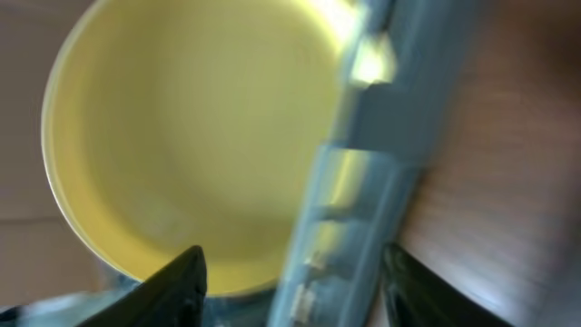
> Find the distance between point (529, 18) and the camera. In inches, please. No need to be exact.
The distance between the lens and point (529, 18) is 6 in.
> How far off is the rack wall at (364, 182) from whoever took this picture, in inches? No need to be exact.
The rack wall at (364, 182) sits 7 in from the camera.
> Estimate the distance between the camera and point (355, 115). In inches, please. No need to be exact.
The z-distance from the camera to point (355, 115) is 6 in.
> What's the camera depth reading for point (416, 116), in inches? No need to be exact.
The z-distance from the camera to point (416, 116) is 7 in.
> Tell me the distance from the viewpoint to point (345, 255). In inches, please. No need to be exact.
The camera is separated from point (345, 255) by 8 in.
